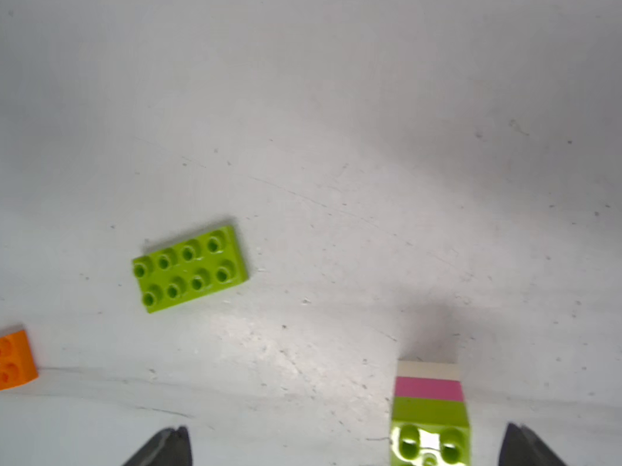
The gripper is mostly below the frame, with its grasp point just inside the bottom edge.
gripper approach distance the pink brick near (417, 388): 6.9 centimeters
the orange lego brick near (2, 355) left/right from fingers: Left by 21.9 centimeters
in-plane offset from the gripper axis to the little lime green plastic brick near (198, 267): Left by 8.6 centimeters, down by 3.1 centimeters
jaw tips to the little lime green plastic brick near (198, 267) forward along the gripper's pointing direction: 12.5 centimeters
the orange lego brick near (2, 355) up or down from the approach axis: Down
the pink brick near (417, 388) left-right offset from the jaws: Right by 3.1 centimeters
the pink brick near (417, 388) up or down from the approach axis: Down
